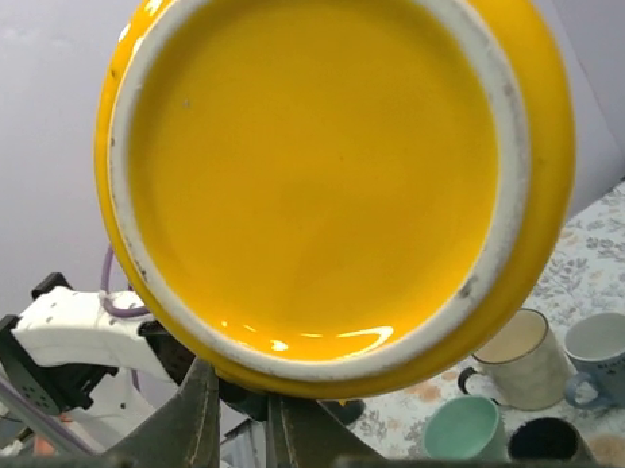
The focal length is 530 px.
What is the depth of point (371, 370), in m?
0.09
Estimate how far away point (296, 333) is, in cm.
9.6
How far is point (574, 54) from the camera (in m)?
0.81
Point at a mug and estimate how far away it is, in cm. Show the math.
Position in the image: (605, 345)
Endpoints: (608, 313), (610, 405)
Apparent size = sqrt((610 - 608)**2 + (405 - 313)**2) = 92 px
Real size ~ 9.4 cm
Depth = focal length * real size / apparent size = 530 * 9.4 / 92 = 54.2 cm
